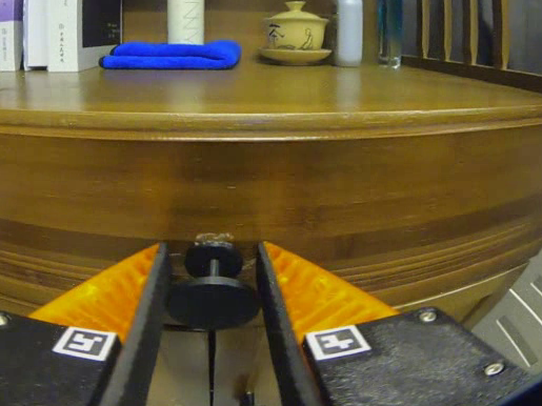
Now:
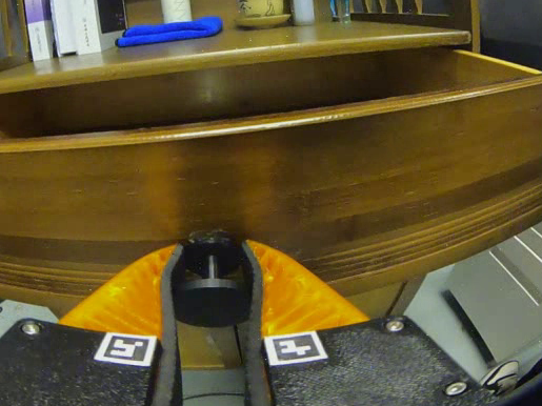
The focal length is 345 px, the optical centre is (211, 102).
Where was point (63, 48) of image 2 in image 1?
[31, 60]
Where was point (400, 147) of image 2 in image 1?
moved
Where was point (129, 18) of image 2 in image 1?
[125, 31]
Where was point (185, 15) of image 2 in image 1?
[196, 35]
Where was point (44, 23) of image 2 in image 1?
[14, 24]
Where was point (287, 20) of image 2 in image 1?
[327, 58]
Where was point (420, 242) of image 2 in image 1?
moved
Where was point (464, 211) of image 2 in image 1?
moved
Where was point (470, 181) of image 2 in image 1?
moved
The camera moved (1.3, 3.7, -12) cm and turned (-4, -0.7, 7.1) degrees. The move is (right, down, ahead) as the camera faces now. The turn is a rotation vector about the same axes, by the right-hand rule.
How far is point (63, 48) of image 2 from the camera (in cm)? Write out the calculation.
Match in image 1: (31, 60)
Lens distortion: too large to triangulate
Depth by eye ≈ 45.2 cm
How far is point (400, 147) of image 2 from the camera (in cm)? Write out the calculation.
Match in image 1: it moved, so can't triangulate
Depth by eye ≈ 14.5 cm
